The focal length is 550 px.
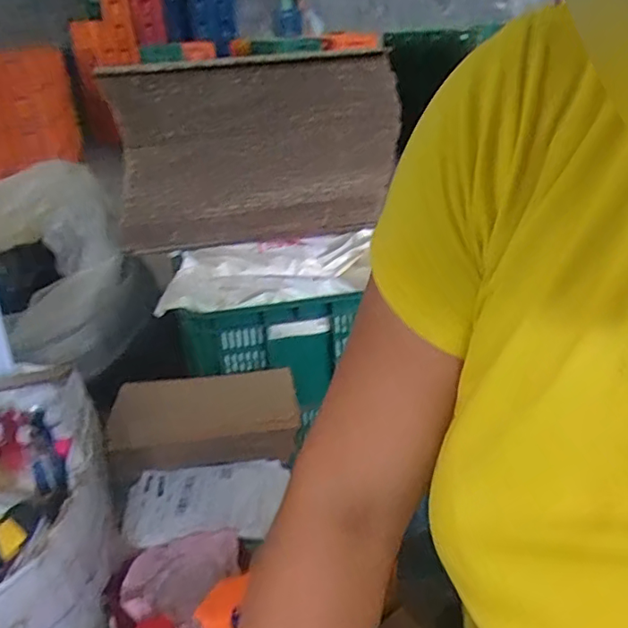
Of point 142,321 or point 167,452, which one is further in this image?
point 142,321

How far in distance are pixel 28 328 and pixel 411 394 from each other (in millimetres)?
863

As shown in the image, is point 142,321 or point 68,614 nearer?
point 68,614

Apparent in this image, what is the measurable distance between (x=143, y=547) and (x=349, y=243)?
609 mm

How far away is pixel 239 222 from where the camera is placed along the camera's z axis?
3.391 feet

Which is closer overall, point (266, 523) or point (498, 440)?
point (498, 440)

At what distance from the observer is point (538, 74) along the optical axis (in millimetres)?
198

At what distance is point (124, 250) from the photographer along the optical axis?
1.024 meters

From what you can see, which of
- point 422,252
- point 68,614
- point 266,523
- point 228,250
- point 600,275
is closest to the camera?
point 600,275

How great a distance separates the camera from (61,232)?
1.048 m

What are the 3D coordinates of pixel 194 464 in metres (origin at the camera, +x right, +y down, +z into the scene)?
(-0.167, 0.211, 0.768)

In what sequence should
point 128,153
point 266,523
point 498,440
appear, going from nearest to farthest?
point 498,440 < point 266,523 < point 128,153

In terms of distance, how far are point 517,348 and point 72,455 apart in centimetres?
56.1

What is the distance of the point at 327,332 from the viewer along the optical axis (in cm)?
88.0

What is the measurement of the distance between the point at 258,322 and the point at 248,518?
0.933 feet

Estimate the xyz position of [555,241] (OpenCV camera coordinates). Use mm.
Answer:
(84, -25, 192)

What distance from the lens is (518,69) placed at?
20.2 cm

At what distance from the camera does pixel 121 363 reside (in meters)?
1.031

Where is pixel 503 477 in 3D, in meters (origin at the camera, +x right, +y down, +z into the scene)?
(0.072, 0.062, 0.209)

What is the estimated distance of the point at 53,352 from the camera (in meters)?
0.963

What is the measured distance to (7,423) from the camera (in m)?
0.628

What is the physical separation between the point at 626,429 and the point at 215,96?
870mm

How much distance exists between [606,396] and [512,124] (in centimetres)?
10.0
